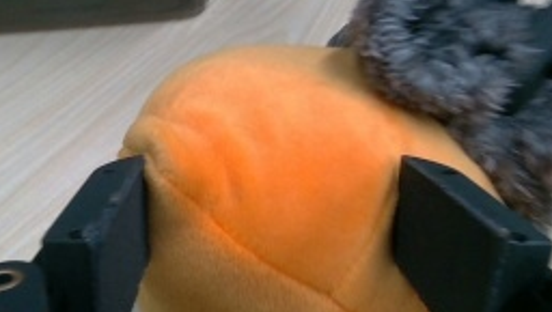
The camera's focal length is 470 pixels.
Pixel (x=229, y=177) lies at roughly 90 millimeters from the camera.
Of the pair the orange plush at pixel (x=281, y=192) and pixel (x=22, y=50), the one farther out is pixel (x=22, y=50).
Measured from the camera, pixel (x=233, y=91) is 98 millimeters away.
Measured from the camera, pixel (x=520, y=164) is 128 millimeters away.
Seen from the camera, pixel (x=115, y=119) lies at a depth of 253 millimeters.
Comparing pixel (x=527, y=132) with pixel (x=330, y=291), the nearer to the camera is pixel (x=330, y=291).
